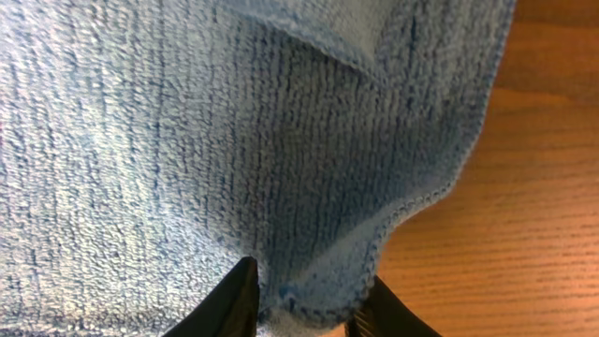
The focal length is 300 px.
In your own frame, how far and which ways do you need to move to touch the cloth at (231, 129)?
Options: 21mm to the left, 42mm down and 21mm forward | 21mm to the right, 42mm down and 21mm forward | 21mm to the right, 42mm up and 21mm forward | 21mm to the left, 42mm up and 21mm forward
21mm to the left, 42mm up and 21mm forward
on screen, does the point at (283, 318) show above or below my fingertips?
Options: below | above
below
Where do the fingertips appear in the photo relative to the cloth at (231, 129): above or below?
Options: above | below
below
